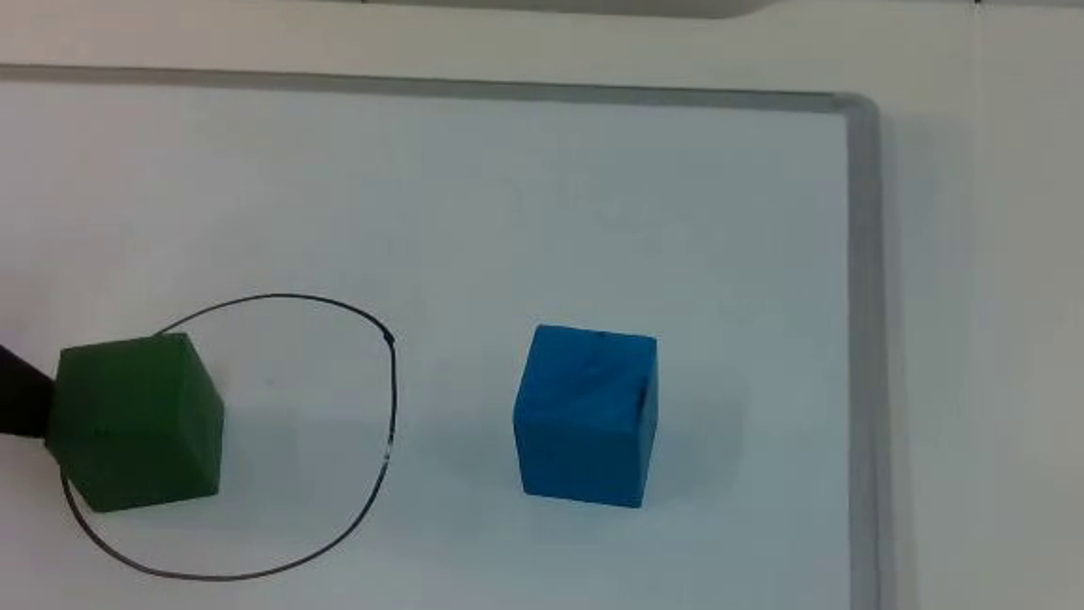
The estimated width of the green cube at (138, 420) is 75 millimeters.
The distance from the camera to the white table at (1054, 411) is 494 millimeters.
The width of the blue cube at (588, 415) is 58 millimeters.
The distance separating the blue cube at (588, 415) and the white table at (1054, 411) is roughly 210 millimeters.
